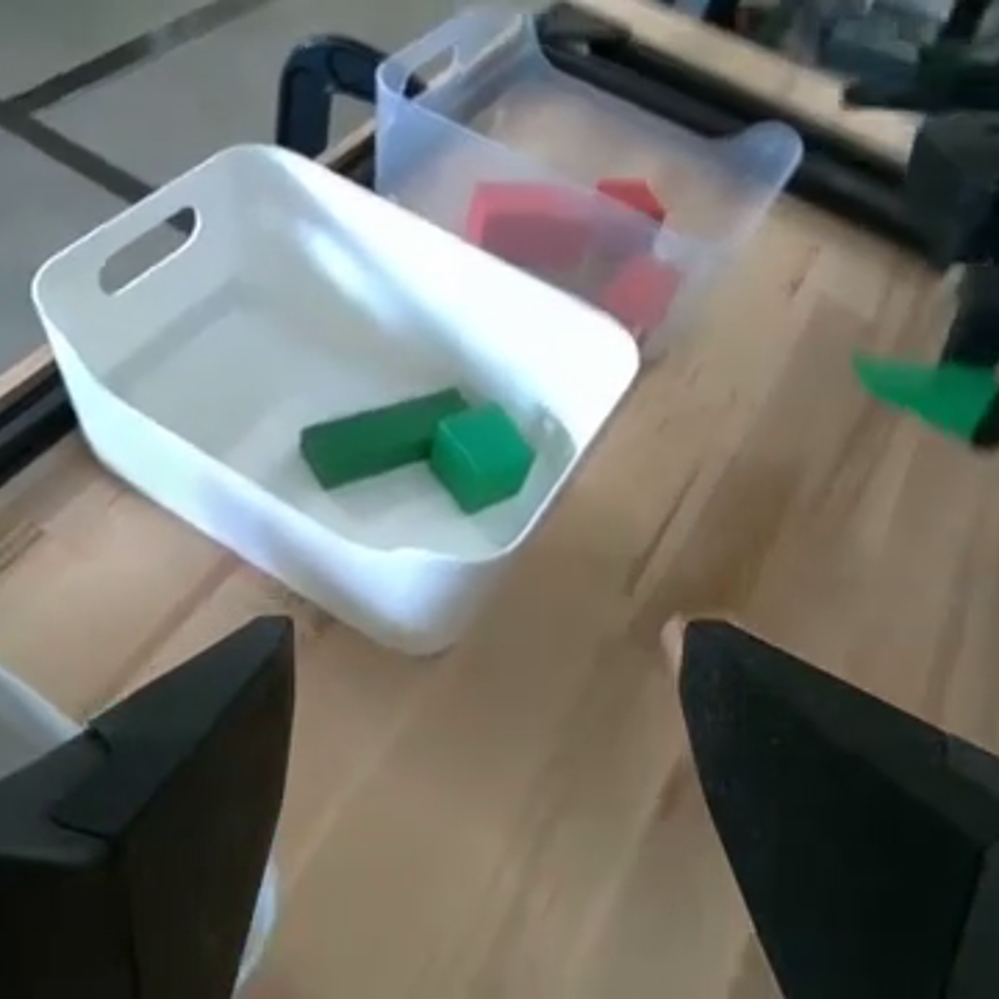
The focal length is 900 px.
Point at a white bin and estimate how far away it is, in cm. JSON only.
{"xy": [359, 389], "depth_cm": 40.9}
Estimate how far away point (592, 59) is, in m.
0.604
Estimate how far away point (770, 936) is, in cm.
8.7
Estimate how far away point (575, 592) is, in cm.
36.8
